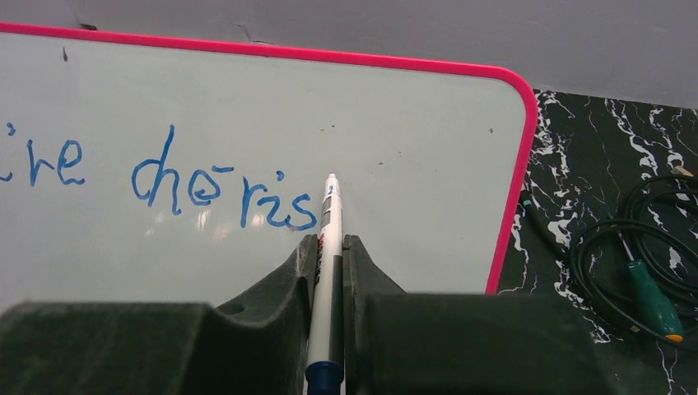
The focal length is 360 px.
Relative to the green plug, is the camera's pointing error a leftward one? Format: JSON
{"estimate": "yes"}

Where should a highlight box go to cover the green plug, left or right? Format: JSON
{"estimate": "right"}

